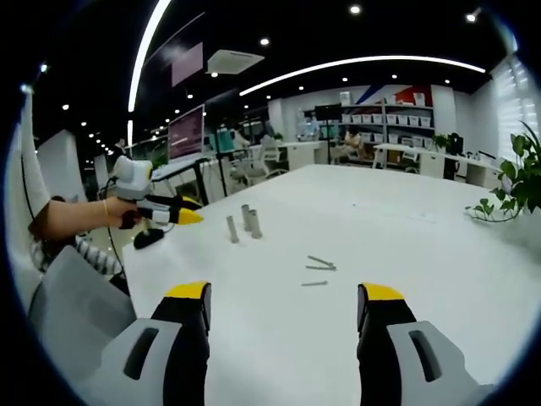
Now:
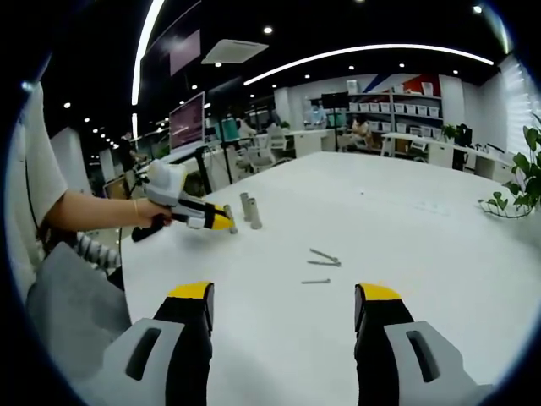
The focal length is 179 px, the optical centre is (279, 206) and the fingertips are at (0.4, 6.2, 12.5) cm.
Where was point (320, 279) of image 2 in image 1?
[317, 280]
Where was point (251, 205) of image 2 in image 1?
[252, 216]
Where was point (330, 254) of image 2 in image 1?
[325, 259]
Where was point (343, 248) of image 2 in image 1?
[337, 254]
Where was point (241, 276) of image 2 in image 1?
[243, 280]
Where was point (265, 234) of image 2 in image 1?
[264, 243]
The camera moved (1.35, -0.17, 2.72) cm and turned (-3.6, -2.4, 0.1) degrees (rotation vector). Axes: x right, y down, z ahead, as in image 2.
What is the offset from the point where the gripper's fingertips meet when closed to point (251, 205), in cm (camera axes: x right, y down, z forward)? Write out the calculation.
Match in image 1: (252, 216)
Lens distortion: small
Without the rotation = (252, 216) rotated by (3.6, 2.4, -0.1) degrees = (260, 205)
Disparity in x = 260 − 251 = 9 px, too small to triangulate
Depth by eye ≈ 36.2 cm
Right of the camera ≈ -5.6 cm
Down from the camera ≈ -0.4 cm
Offset = (right, down, depth) − fingertips = (-5.6, -0.4, 36.2) − (0.4, 6.2, 12.5) = (-6.0, -6.6, 23.7) cm
Is that point where the fingertips would close? no
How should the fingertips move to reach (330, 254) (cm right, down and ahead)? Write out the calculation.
Match in image 1: (325, 259)
Lens distortion: small
Without the rotation = (325, 259) rotated by (3.6, 2.4, -0.1) degrees = (332, 247)
Disparity in y = 247 − 254 = -7 px, too small to triangulate
Depth by eye ≈ 28.0 cm
Right of the camera ≈ 8.4 cm
Down from the camera ≈ 7.8 cm
Offset = (right, down, depth) − fingertips = (8.4, 7.8, 28.0) − (0.4, 6.2, 12.5) = (8.0, 1.6, 15.5) cm
Is that point where the fingertips would close? no
